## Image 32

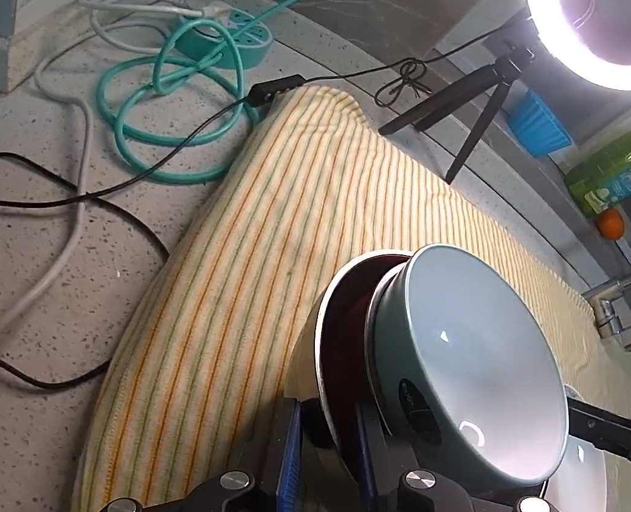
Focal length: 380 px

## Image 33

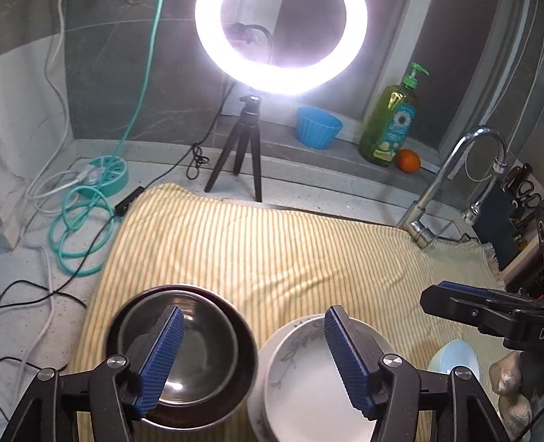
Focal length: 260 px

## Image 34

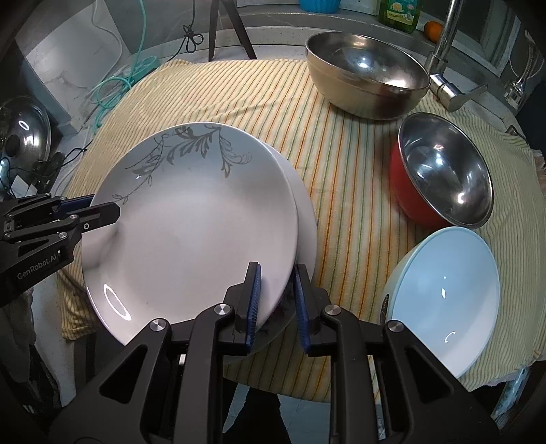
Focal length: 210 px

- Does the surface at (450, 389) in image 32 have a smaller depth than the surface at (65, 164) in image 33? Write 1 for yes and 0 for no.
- 1
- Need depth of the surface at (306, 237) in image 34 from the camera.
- 13.9 centimeters
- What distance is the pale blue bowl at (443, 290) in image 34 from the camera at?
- 9.7 centimeters
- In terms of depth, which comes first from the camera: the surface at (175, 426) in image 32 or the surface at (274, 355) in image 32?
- The surface at (175, 426) in image 32
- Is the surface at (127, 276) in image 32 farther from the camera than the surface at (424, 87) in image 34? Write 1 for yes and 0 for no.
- 1
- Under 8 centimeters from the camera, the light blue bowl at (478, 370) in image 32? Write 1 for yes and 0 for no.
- 0
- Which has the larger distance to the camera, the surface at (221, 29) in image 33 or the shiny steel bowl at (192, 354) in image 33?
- The surface at (221, 29) in image 33
